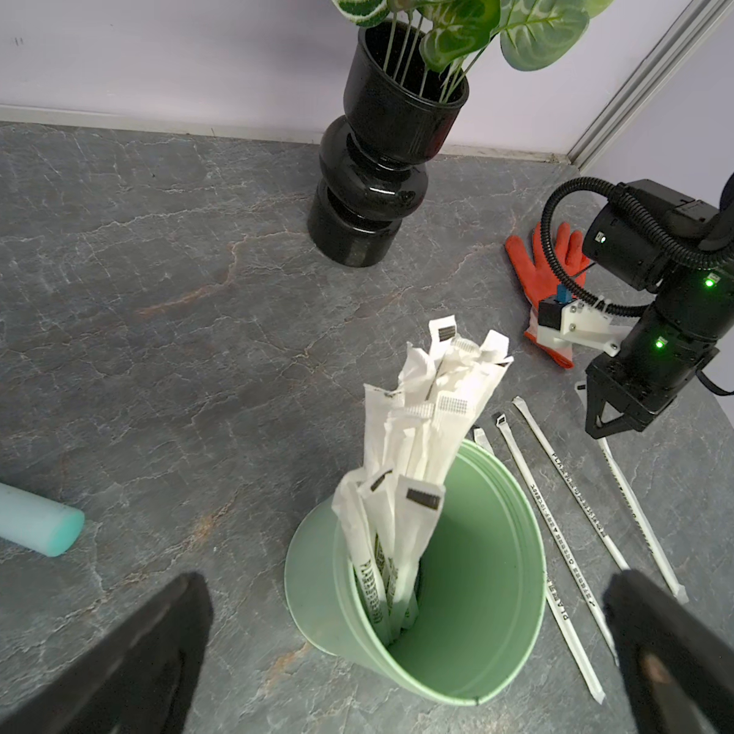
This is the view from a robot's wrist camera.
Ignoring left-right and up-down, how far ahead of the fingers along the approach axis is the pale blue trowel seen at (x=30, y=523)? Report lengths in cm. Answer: 10.5 cm.
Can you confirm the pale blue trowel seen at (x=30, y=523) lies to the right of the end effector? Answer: Nope.
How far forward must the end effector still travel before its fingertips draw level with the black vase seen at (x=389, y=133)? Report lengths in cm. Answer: 28.4 cm.
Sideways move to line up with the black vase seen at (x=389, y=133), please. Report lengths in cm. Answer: Left: 0.8 cm.
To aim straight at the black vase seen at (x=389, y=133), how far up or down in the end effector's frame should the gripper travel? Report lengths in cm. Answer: Up: 9.1 cm.
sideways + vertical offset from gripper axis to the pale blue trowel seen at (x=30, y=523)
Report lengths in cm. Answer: Left: 20.7 cm / down: 9.2 cm.
